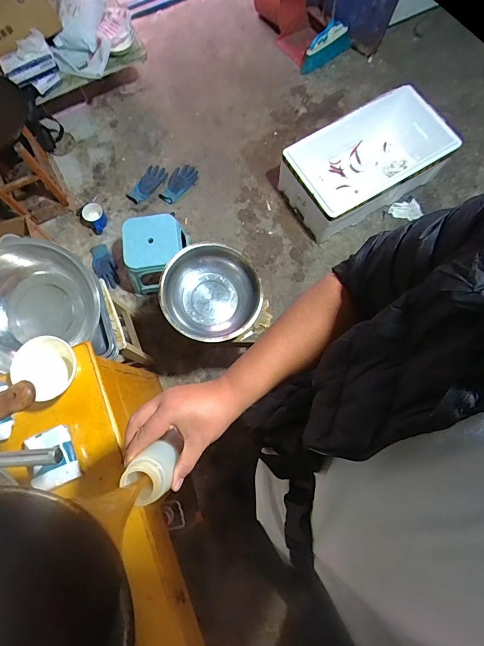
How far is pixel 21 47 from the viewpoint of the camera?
1.548 meters

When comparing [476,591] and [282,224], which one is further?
[282,224]

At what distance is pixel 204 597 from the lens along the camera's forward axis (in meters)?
1.362

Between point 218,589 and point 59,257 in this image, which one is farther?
point 218,589

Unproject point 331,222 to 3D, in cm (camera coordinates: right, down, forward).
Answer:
(38.8, -44.3, 151.8)

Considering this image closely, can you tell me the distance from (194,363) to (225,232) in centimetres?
67.7

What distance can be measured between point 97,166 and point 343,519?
6.747 ft

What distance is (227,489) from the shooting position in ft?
4.721

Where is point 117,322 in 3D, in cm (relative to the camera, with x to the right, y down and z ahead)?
(-40.6, -0.4, 111.1)

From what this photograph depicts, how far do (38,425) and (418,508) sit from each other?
0.780 meters

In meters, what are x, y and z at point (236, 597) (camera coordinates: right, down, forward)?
(-0.022, 1.055, 1.355)

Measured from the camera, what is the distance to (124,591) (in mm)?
274

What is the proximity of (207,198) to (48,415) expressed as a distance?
1383 mm

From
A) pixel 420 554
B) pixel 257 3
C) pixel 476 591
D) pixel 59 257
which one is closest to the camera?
pixel 476 591

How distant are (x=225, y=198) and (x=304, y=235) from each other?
1.487 feet

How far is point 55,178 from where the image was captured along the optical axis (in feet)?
5.696

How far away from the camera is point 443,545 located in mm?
238

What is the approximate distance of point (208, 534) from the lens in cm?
135.6

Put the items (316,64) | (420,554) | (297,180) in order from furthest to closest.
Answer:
(316,64) > (297,180) > (420,554)

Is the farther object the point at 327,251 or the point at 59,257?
the point at 327,251

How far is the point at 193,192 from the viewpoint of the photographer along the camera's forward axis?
5.969 ft

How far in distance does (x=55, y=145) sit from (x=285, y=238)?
4.438 feet

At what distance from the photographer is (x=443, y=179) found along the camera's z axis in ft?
5.820
